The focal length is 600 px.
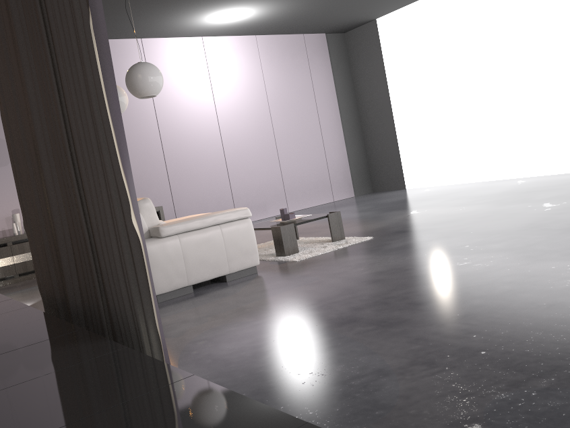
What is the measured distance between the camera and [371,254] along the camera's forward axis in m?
4.65

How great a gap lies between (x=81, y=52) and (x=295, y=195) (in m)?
7.94

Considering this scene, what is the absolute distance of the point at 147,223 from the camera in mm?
4532

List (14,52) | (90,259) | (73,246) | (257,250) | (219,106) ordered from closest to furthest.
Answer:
1. (90,259)
2. (73,246)
3. (14,52)
4. (257,250)
5. (219,106)

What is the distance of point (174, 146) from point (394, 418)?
7.59m

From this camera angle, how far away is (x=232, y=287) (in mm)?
4389

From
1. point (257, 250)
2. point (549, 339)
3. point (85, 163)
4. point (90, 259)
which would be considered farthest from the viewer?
point (257, 250)

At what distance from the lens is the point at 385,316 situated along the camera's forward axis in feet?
9.44

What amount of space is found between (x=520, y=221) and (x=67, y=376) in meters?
3.97

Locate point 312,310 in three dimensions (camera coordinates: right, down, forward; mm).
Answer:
(153, 524, 3260)

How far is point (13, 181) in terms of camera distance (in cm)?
771

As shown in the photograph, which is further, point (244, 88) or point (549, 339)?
point (244, 88)

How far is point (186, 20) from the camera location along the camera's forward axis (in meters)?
8.18

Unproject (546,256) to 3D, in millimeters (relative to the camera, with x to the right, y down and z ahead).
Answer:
(1530, 250, 3453)

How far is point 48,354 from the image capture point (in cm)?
215

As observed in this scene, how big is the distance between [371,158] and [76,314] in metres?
8.45

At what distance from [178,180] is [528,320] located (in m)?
7.10

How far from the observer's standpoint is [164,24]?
8187 millimetres

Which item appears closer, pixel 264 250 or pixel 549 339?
pixel 549 339

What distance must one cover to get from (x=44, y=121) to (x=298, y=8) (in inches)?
247

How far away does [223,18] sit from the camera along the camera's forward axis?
8.40m

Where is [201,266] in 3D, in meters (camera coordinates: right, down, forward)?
(-0.62, 0.39, 4.48)

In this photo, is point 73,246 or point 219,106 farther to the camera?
point 219,106
